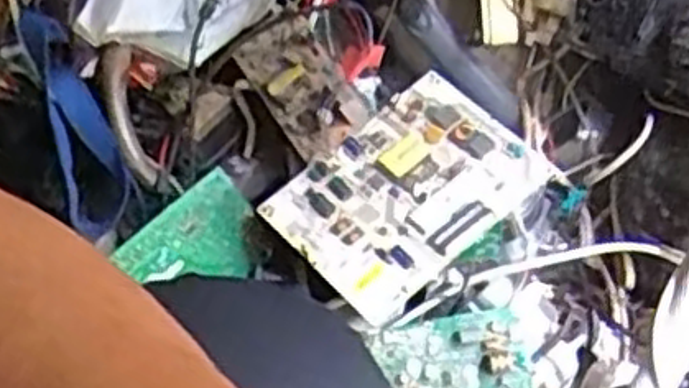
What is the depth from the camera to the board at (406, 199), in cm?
85.8
